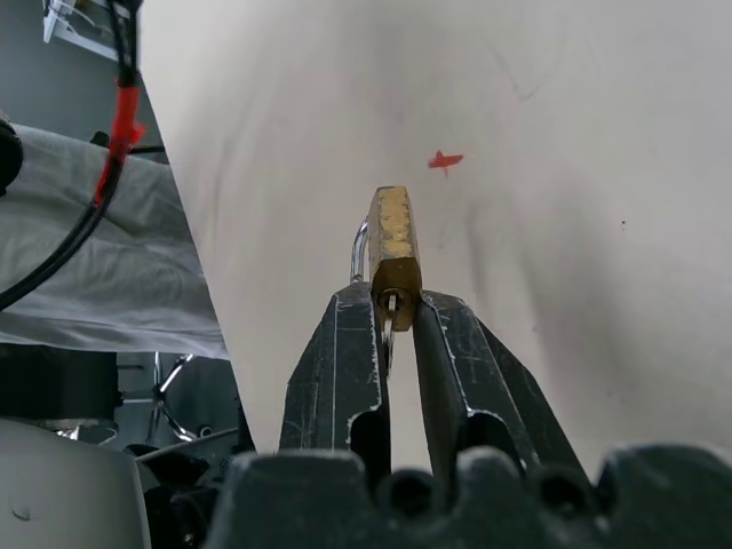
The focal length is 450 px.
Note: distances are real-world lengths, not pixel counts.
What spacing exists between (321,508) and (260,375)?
0.196 metres

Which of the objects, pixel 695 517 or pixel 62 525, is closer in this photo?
pixel 695 517

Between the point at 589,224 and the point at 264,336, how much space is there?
164 millimetres

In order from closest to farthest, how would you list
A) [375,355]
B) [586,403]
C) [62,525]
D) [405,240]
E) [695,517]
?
[695,517] < [375,355] < [405,240] < [586,403] < [62,525]

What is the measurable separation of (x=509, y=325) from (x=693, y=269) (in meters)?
0.051

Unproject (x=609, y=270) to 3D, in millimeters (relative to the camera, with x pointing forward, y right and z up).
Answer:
(127, 68, 1)

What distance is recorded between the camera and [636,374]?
118mm

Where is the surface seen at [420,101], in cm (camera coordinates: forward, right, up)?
(18.8, 2.2, 7.2)

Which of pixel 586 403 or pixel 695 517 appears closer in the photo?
pixel 695 517

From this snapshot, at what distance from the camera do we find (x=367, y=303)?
8.4cm

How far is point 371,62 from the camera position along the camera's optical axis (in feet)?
0.702

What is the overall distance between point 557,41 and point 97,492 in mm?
299

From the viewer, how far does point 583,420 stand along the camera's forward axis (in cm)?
12.5

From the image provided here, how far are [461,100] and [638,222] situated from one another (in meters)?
0.082

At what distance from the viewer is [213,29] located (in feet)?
1.209

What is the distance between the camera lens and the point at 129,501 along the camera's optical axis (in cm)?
24.5

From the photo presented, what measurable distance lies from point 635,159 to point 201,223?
10.49 inches

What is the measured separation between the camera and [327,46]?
0.243 meters

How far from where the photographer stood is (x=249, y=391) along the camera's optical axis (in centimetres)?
23.8

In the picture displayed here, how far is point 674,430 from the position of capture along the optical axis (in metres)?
0.111

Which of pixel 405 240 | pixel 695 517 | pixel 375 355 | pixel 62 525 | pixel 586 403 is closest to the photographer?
pixel 695 517

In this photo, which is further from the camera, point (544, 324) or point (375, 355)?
point (544, 324)

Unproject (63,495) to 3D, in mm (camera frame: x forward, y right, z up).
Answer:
(227, -156, -114)
